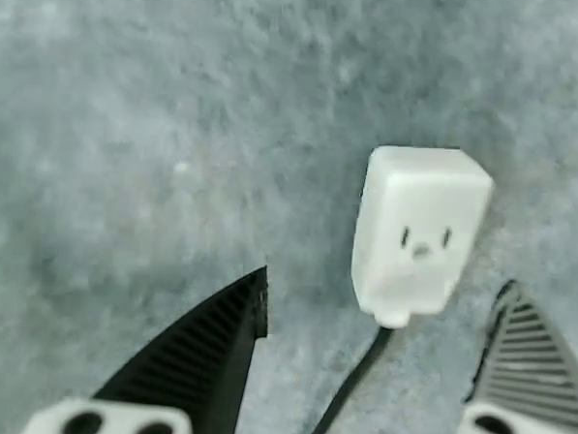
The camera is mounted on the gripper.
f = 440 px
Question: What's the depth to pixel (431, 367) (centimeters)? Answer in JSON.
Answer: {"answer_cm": 18.7}

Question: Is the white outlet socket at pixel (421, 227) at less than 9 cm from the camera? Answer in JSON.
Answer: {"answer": false}

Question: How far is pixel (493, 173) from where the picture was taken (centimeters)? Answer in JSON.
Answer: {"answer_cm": 14.0}

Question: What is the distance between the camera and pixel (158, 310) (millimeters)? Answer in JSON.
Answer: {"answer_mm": 162}

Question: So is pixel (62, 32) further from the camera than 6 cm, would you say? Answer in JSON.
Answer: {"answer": true}

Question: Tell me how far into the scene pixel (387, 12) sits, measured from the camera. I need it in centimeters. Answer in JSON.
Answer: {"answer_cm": 11.4}

